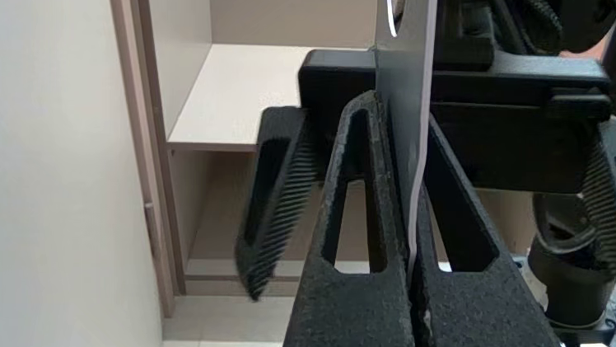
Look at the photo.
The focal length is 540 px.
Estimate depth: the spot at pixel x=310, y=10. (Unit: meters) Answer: 1.284 m
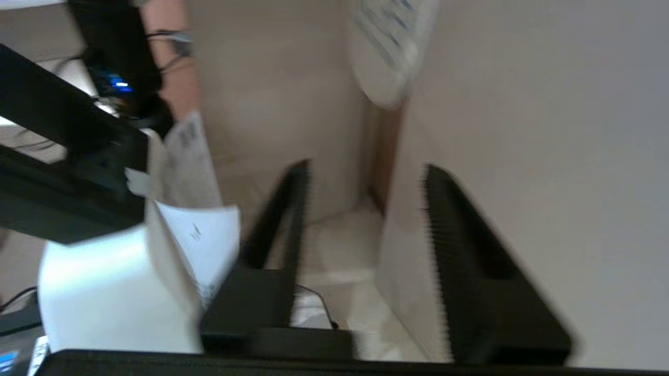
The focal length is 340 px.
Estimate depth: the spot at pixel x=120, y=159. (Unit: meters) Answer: 0.239 m
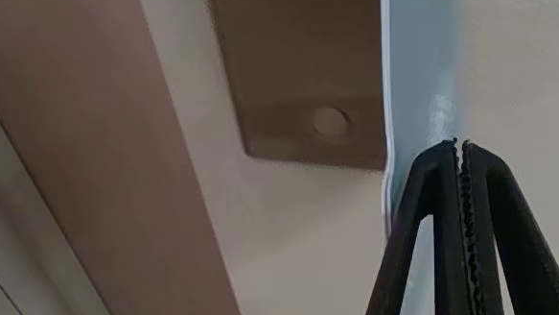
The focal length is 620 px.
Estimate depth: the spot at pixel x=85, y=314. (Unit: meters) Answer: 0.766 m
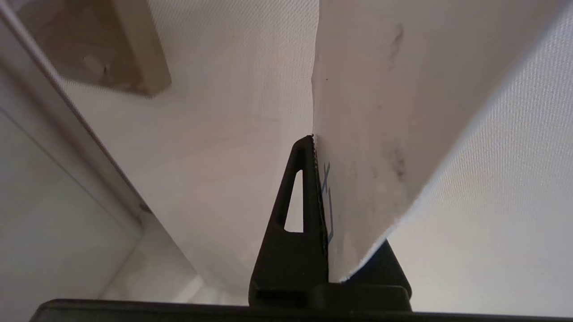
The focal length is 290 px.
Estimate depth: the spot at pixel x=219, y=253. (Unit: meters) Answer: 0.509 m
